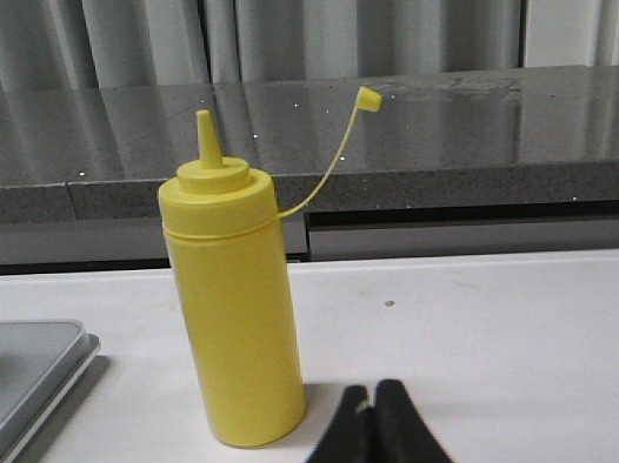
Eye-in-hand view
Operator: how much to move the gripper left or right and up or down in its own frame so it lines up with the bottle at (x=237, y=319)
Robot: left by 8.0 cm, down by 6.8 cm
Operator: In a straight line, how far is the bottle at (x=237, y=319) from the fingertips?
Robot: roughly 21.9 cm
